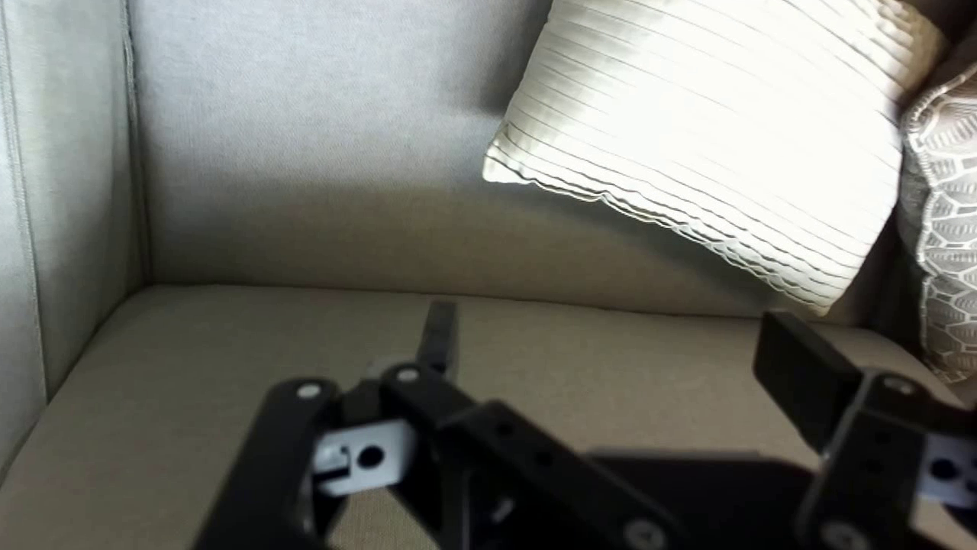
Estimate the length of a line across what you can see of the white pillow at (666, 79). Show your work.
Physical span ≈ 32.1 cm
Edge pixels: (542, 30), (898, 172)
Apparent span = √((898 − 542)² + (172 − 30)²) = 383 px
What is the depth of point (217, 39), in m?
0.435
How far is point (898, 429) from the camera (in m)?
0.093
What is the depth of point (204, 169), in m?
0.472
